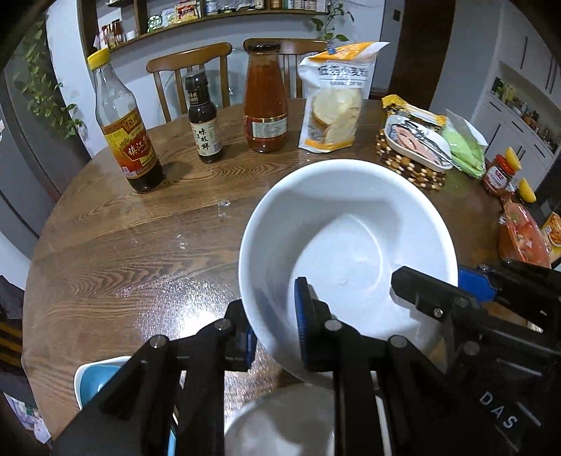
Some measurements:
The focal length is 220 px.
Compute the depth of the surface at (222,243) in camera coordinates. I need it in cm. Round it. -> approximately 25 centimeters
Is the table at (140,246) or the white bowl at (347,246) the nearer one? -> the white bowl
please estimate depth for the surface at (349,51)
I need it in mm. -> approximately 234 millimeters
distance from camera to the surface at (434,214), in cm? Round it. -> approximately 10 centimeters
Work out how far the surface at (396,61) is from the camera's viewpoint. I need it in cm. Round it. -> approximately 218 centimeters
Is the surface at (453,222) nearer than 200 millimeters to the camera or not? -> no
